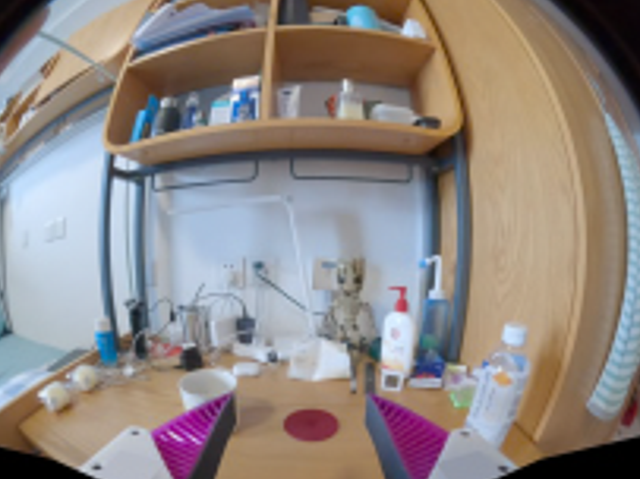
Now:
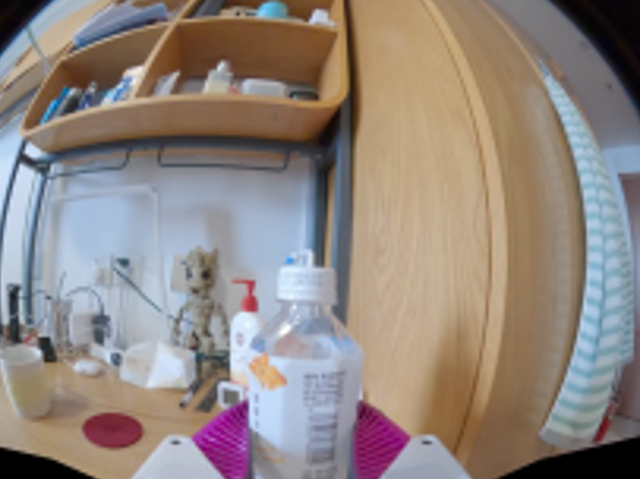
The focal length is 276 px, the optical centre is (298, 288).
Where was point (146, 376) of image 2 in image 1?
[313, 370]
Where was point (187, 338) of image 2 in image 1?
[336, 332]
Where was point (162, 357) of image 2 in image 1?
[326, 353]
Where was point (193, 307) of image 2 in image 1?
[344, 305]
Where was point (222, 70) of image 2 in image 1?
[349, 91]
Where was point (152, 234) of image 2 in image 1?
[285, 239]
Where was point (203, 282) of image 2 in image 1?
[355, 286]
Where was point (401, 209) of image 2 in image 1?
[519, 241]
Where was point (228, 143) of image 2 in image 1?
[357, 157]
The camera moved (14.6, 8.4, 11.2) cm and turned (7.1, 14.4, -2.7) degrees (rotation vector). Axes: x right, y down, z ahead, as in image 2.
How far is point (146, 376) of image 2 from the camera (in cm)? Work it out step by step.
Same point in image 1: (313, 370)
Lens distortion: too large to triangulate
Estimated depth ≈ 40.5 cm
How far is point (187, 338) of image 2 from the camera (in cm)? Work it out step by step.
Same point in image 1: (336, 332)
Lens distortion: too large to triangulate
Estimated depth ≈ 51.4 cm
